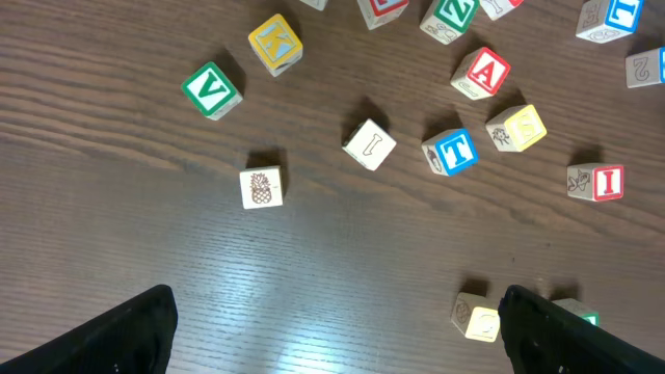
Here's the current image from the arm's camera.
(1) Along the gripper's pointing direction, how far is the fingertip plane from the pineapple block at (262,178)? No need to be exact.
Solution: 0.17 m
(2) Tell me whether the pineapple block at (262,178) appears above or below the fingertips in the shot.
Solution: above
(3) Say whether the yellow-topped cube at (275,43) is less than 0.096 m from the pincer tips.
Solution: nope
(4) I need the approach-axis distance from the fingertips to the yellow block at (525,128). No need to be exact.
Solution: 0.20 m
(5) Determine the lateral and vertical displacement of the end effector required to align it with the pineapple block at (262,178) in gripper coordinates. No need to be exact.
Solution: left by 0.06 m / down by 0.04 m
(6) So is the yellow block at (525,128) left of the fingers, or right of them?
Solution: right
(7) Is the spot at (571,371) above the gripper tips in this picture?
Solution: nope
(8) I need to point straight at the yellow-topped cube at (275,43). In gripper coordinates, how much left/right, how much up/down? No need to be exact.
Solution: left by 0.04 m / up by 0.06 m
